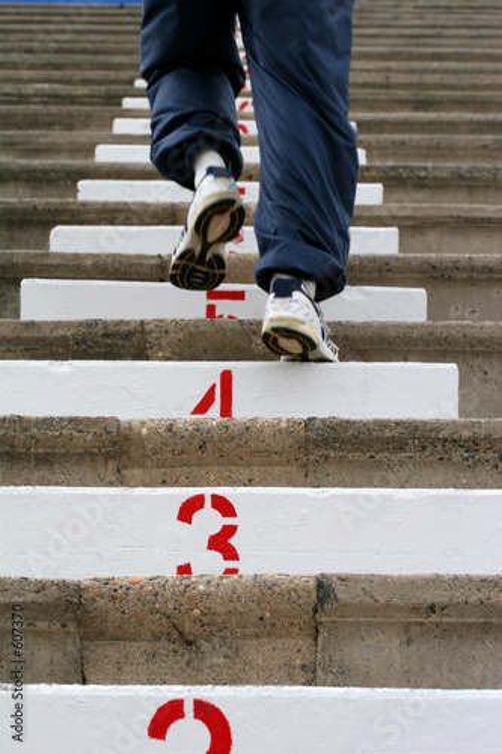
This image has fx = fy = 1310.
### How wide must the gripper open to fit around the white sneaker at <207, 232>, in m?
The real width of the white sneaker at <207, 232> is roughly 0.098 m.

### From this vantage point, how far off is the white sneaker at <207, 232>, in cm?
The camera sees the white sneaker at <207, 232> at a depth of 252.1 cm.

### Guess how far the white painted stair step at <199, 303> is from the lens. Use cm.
The distance between the lens and the white painted stair step at <199, 303> is 296.3 cm.

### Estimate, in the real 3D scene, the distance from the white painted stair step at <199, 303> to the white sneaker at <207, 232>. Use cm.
The white sneaker at <207, 232> lies at a distance from the white painted stair step at <199, 303> of about 45.8 cm.

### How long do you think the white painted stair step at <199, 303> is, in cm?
A ruler laid along the white painted stair step at <199, 303> would read about 91.4 cm.

